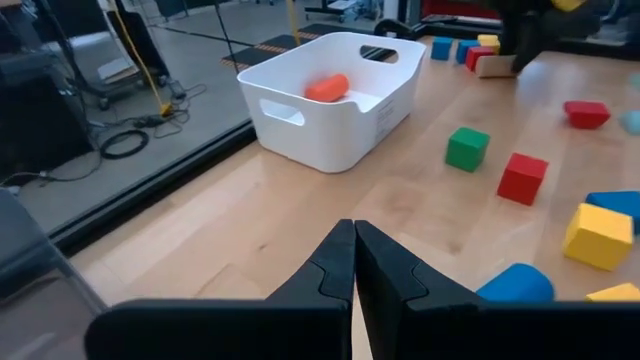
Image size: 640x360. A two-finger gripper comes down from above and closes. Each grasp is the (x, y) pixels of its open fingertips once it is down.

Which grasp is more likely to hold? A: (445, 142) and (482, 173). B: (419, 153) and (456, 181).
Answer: A

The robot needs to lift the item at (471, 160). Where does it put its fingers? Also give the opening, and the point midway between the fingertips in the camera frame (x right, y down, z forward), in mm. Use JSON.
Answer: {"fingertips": [[441, 147], [491, 165]], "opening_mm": 53, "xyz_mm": [146, -28, 330]}

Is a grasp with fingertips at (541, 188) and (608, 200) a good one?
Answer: No

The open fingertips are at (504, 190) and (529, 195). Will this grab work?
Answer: No

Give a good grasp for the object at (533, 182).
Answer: [[489, 176], [551, 196]]

